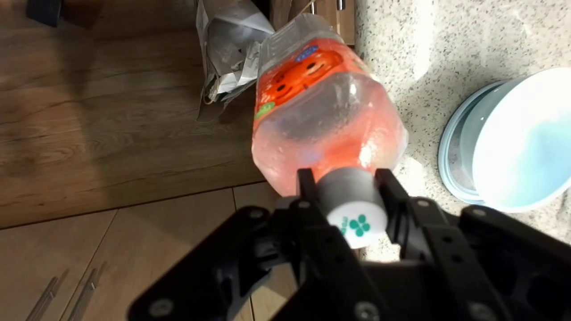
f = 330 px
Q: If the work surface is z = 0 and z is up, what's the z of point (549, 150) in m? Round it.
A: 0.05 m
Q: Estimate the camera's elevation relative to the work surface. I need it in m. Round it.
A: 0.39 m
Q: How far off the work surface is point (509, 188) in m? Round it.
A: 0.06 m
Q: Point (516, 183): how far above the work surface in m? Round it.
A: 0.05 m
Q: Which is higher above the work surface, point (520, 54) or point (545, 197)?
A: Point (545, 197)
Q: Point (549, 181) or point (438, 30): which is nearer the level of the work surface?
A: Point (438, 30)
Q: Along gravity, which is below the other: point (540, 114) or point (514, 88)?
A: Point (540, 114)
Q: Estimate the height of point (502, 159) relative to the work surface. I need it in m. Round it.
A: 0.03 m
